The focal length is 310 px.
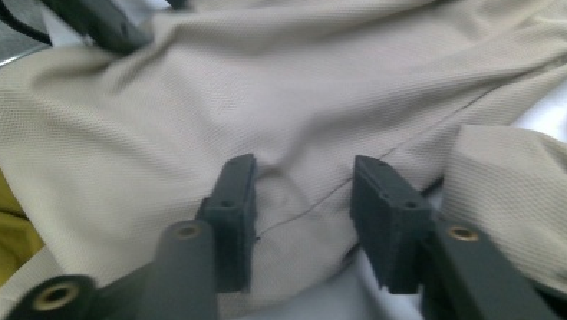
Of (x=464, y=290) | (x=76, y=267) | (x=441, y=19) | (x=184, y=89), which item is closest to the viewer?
(x=464, y=290)

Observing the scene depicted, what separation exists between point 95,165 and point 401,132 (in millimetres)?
109

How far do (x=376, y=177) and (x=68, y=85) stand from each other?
10.6 cm

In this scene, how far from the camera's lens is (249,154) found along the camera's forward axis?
0.331 feet

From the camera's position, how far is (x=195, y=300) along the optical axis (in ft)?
0.163

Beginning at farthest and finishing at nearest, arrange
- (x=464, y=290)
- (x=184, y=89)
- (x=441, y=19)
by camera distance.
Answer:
(x=441, y=19) > (x=184, y=89) > (x=464, y=290)

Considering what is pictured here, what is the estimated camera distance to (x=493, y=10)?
161 mm

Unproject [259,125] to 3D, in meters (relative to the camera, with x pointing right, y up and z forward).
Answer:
(-0.008, 0.012, 0.105)

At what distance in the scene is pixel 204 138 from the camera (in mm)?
104

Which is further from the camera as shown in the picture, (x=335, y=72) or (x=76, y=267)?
(x=335, y=72)

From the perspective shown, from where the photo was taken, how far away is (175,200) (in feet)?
0.310

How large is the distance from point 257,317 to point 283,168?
0.150 ft

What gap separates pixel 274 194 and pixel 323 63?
0.209ft

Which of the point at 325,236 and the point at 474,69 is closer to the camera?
the point at 325,236

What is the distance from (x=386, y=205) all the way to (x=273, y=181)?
39 millimetres

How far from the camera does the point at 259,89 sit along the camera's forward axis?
117 millimetres

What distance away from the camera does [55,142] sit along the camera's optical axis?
3.84 inches

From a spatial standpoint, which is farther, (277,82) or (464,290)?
(277,82)

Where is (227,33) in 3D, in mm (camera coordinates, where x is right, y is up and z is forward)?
(-22, 49, 121)

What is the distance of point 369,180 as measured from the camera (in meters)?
0.087

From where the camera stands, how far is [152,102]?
0.361ft

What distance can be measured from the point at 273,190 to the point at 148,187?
3.9 cm

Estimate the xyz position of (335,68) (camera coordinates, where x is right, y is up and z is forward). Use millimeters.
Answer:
(21, 38, 131)
